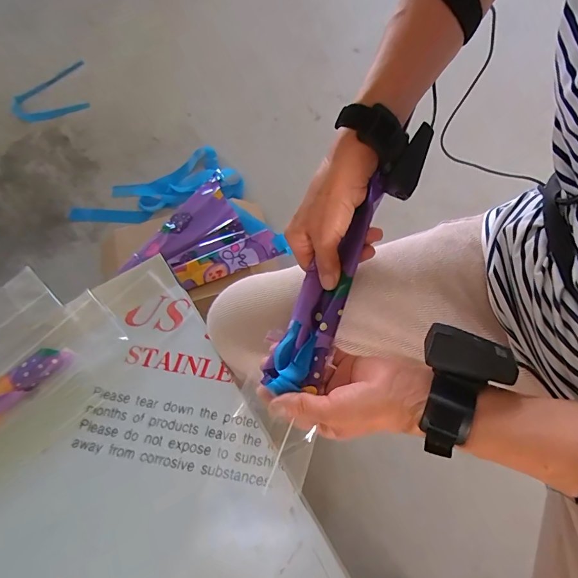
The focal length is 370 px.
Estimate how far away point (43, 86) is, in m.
1.227
